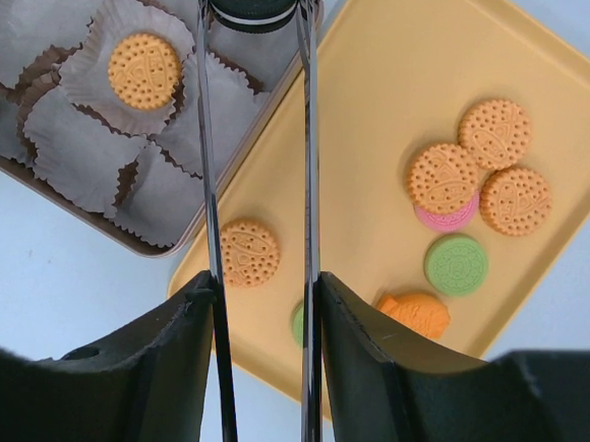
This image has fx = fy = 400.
(1) Should someone who says the round orange cookie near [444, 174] appears right of the gripper in the wrist camera view be corrected?
Solution: No.
(2) Which way should I slide the crop box to centre the round orange cookie, left or right?
Solution: Right.
